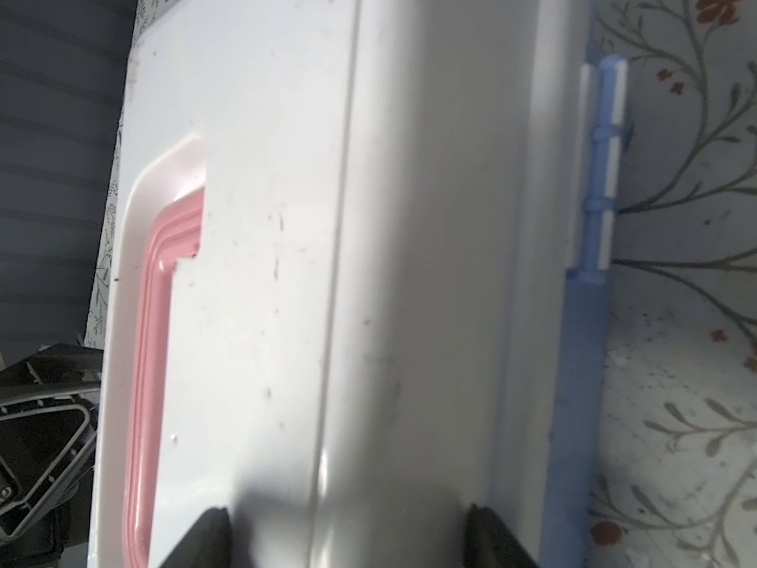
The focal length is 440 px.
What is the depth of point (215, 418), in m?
0.102
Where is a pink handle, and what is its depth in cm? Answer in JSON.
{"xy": [175, 229], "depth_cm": 13.2}
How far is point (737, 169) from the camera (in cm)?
13.5
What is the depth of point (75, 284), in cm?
65.6
